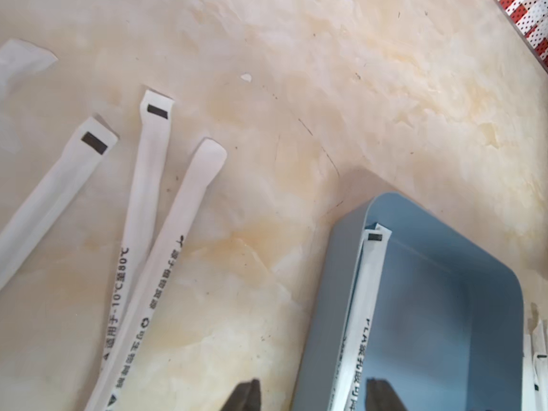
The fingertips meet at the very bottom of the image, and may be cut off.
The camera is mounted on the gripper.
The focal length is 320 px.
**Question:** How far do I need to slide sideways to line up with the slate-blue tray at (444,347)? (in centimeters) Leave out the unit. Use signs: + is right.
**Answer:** +10.9

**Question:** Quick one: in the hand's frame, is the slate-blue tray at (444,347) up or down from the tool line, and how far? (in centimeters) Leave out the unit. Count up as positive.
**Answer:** -11.9

